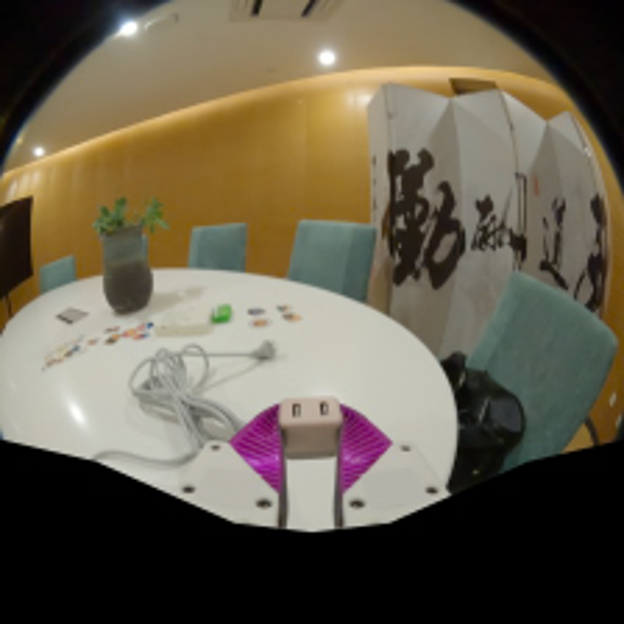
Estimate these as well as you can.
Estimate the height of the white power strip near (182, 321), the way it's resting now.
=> Its top is 30 millimetres up.
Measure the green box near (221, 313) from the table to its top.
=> Its top is 21 millimetres up.
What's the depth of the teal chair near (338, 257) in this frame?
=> Estimated at 1178 millimetres.
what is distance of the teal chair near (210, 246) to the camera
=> I'd estimate 1560 millimetres.
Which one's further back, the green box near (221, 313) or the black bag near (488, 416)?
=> The green box, by depth.
